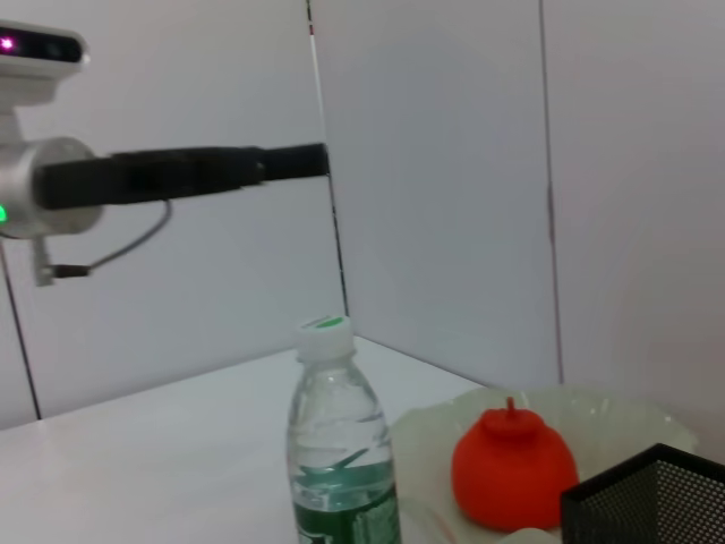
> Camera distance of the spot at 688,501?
32.9 cm.
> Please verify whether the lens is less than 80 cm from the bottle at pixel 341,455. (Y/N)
Y.
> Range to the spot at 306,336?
36.0 cm.
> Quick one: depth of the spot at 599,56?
51.0 cm.
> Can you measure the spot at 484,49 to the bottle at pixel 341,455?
40.8 cm.
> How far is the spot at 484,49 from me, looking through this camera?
61.7 cm.
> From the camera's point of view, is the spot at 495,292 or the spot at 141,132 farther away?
The spot at 141,132.
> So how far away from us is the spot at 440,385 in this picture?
73.6 cm.
